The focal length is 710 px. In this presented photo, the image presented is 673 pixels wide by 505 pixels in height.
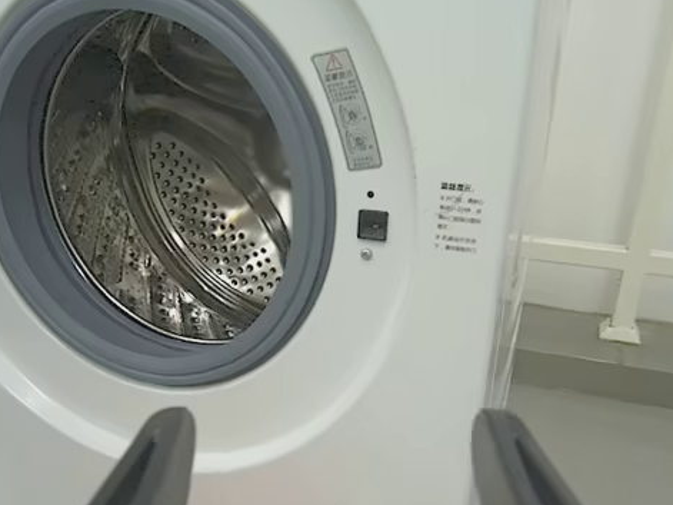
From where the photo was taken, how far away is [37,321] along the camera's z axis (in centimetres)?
66.8

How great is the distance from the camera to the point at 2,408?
686 mm

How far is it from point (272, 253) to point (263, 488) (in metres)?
0.42

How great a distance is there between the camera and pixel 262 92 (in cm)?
53.7

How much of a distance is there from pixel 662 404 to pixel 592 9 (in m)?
0.74

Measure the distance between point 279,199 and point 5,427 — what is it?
436 millimetres

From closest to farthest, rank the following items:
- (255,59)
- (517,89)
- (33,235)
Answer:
(517,89), (255,59), (33,235)

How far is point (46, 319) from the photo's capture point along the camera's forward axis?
664mm

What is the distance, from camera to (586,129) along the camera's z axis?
1445 millimetres

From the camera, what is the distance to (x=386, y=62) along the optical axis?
1.613ft

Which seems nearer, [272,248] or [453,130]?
[453,130]

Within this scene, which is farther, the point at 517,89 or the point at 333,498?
the point at 333,498

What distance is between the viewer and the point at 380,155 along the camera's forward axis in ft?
1.72

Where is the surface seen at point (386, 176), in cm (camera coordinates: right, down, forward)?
(3.5, -5.3, 52.6)

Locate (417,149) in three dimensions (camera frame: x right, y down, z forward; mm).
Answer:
(54, -68, 496)

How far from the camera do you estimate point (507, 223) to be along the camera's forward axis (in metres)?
0.49

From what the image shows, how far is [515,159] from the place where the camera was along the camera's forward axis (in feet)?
1.57

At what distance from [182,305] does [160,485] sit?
3.014 ft

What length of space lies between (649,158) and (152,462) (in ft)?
4.55

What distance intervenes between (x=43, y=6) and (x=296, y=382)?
0.36m

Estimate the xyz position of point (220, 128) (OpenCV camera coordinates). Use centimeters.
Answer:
(-15.2, -15.7, 94.1)

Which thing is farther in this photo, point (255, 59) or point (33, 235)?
point (33, 235)

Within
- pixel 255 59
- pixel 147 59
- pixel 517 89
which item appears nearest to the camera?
pixel 517 89
